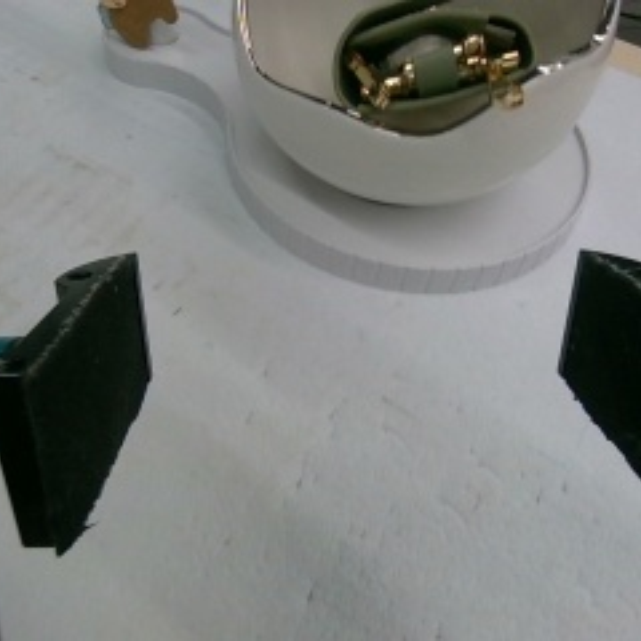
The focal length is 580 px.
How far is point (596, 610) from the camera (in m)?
0.167
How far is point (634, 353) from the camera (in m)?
0.090
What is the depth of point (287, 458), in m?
0.188
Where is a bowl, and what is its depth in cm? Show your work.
Position in the image: (436, 156)
Opposite edges: (249, 102), (586, 102)
Size in the image = 586 - 249 = 337 px
Real size ≈ 11.3 cm
Distance from the camera = focal length * real size / size in the image = 580 * 11.3 / 337 = 19.4 cm
